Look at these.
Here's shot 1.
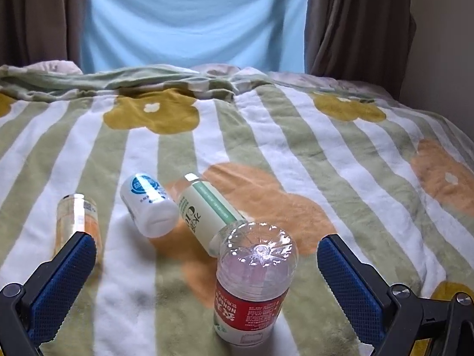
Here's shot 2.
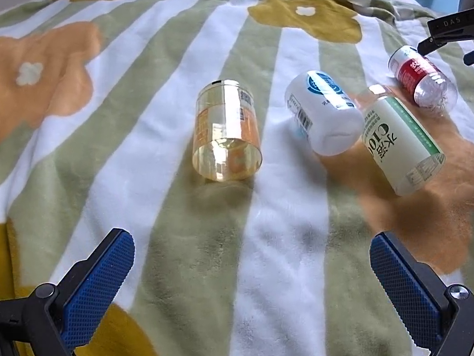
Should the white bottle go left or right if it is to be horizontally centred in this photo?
left
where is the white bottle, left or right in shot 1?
left
